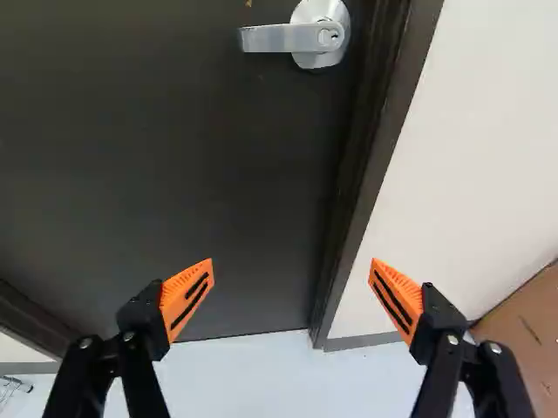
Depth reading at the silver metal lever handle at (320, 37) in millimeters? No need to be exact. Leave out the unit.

233

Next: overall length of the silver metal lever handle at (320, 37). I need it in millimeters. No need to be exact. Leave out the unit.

123

